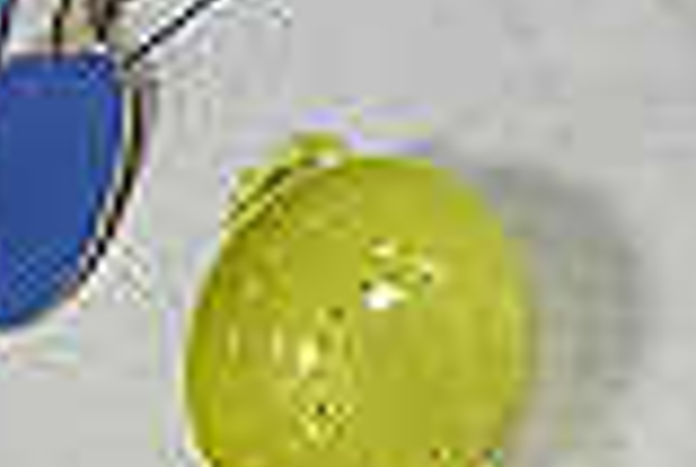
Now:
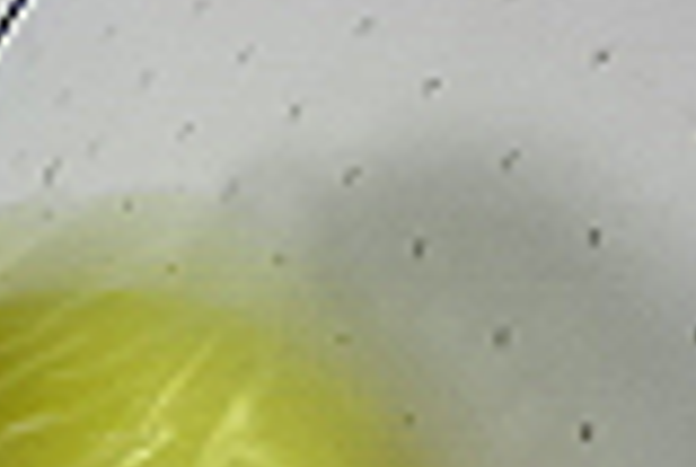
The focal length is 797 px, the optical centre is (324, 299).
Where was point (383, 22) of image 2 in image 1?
[461, 74]
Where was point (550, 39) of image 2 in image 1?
[541, 119]
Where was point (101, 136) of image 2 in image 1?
[276, 79]
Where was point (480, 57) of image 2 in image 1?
[503, 115]
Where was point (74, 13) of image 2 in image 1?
out of view
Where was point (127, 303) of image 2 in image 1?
hidden
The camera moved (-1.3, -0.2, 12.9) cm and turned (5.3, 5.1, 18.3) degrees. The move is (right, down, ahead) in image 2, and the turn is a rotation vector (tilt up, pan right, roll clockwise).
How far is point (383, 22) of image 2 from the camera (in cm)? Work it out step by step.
Match in image 1: (461, 74)
Lens distortion: small
Without the rotation = (461, 74) rotated by (-5.3, -5.1, -18.3) degrees = (324, 133)
Disparity in y = 133 - 22 = 111 px
Pixels from centre = 133 - 299 = -166 px
Depth = (focal length * move down - pixels from centre * move ahead) / disparity = (797 * (-0.2) - (-166) * 12.9) / 111 = (-159.4 - (-2141.4)) / 111 = 1982 / 111 = 17.9 cm
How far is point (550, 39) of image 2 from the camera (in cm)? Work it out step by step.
Match in image 1: (541, 119)
Lens distortion: small
Without the rotation = (541, 119) rotated by (-5.3, -5.1, -18.3) degrees = (411, 151)
Disparity in x = 411 - 550 = -139 px
Pixels from centre = 411 - 324 = 87 px
Depth = (focal length * move right - pixels from centre * move ahead) / disparity = (797 * (-1.3) - 87 * 12.9) / (-139) = (-1036.1 - 1122.3) / (-139) = -2158.4 / (-139) = 15.5 cm
